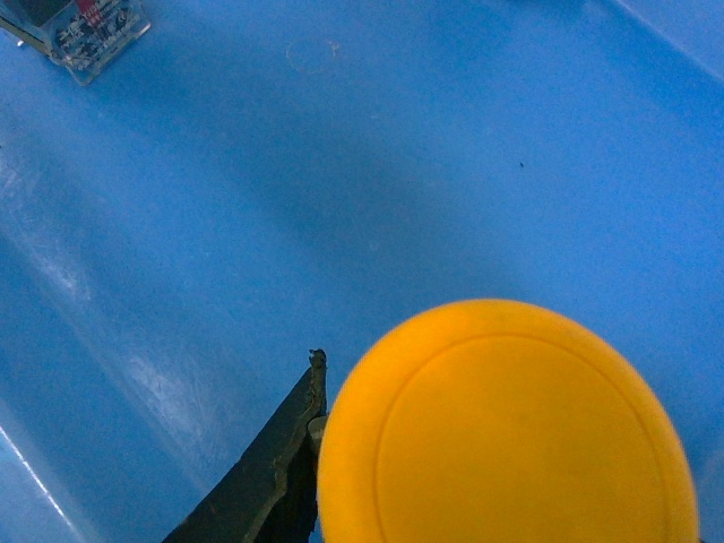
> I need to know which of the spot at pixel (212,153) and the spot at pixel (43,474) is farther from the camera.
The spot at pixel (212,153).
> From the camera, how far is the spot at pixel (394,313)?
Around 5.0 inches.
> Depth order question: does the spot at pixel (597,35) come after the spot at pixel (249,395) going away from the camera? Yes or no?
Yes.
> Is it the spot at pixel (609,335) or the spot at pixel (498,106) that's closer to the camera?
The spot at pixel (609,335).
